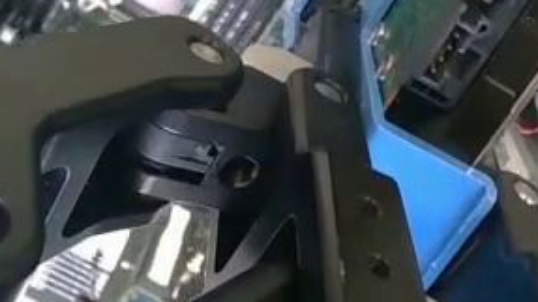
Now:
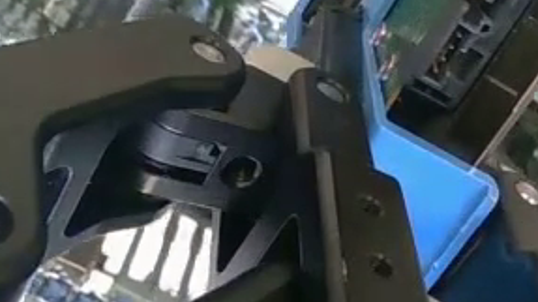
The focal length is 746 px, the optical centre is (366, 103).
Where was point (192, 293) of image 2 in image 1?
out of view
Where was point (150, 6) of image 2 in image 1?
hidden
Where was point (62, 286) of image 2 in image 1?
out of view
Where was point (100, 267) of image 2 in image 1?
out of view
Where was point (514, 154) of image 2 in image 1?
out of view
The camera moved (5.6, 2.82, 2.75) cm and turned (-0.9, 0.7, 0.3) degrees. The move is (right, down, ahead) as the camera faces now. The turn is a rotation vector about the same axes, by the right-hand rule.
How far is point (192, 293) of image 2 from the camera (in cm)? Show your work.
Same point in image 1: out of view, so can't triangulate
Depth ≈ 49.6 cm
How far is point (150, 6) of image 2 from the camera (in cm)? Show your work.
Same point in image 1: hidden, so can't triangulate
Depth ≈ 49.3 cm
